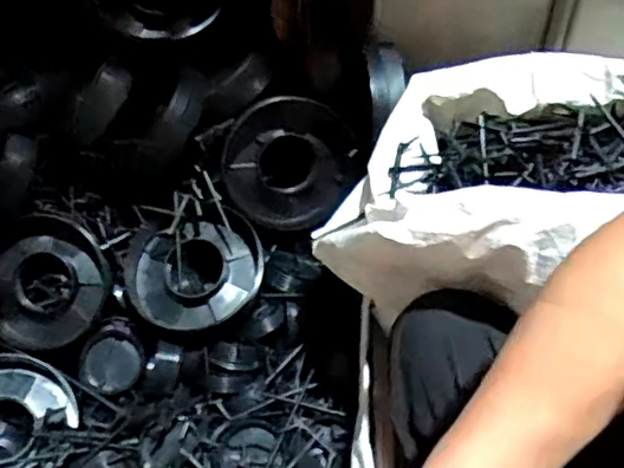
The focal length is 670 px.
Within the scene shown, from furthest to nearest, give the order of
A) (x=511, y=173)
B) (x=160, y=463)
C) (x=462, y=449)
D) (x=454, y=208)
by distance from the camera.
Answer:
(x=160, y=463)
(x=511, y=173)
(x=454, y=208)
(x=462, y=449)

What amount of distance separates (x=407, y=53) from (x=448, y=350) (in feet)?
1.925

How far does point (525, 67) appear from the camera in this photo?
25.21 inches

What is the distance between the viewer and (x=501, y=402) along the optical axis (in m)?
0.350

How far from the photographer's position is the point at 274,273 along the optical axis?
2.487 ft

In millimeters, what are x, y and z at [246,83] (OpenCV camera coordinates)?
(-75, -172, 761)

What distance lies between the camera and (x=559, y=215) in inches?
16.60

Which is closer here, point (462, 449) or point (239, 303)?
point (462, 449)

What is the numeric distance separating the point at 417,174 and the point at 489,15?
13.80 inches

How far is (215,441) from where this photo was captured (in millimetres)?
709

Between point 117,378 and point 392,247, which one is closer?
point 392,247

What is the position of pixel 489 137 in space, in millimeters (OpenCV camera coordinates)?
(160, -87, 602)

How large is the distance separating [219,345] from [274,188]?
19.0 centimetres

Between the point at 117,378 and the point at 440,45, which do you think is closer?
the point at 117,378

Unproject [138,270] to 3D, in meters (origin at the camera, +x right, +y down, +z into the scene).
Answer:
(-0.200, 0.042, 0.773)

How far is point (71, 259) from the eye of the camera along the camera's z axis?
2.559 feet

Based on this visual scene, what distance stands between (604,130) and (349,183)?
0.300 metres

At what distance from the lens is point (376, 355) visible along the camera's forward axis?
64.3cm

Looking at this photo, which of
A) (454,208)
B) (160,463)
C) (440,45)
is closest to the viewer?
(454,208)

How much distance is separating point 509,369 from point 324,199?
0.460m

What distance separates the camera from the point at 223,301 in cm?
75.3

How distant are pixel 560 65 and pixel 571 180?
0.144 meters

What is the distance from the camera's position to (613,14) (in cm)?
70.2
